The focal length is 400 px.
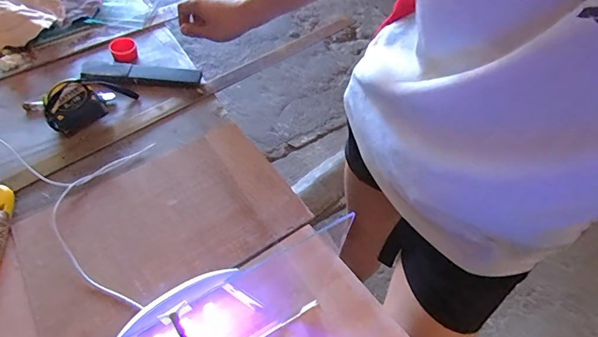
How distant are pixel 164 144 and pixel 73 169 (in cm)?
11.8

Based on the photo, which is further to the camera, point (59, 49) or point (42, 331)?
point (59, 49)

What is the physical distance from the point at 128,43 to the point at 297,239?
16.35 inches

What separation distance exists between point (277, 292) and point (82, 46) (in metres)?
0.512

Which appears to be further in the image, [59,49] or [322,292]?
[59,49]

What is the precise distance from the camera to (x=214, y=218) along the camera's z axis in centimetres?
47.4

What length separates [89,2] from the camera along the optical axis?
0.669m

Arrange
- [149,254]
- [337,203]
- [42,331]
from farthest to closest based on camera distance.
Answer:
[337,203]
[149,254]
[42,331]

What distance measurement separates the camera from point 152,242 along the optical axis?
1.478 ft

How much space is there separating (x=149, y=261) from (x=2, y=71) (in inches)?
15.76

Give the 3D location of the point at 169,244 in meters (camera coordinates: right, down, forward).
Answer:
(-0.149, 0.087, 0.449)

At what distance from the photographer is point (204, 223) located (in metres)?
0.469

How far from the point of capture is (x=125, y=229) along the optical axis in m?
0.460

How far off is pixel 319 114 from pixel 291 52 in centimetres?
40.7

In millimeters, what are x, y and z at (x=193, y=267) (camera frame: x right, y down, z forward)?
(-118, 109, 437)

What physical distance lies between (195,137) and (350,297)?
291 millimetres

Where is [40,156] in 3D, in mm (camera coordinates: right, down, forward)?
(-339, -16, 502)

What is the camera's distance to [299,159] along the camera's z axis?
5.001 feet

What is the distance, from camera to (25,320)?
0.380 m

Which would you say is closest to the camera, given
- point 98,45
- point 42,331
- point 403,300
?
point 42,331

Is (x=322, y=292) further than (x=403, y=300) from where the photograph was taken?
No

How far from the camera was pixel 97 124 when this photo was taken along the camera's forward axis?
53.5cm

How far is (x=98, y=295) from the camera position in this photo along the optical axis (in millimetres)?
406
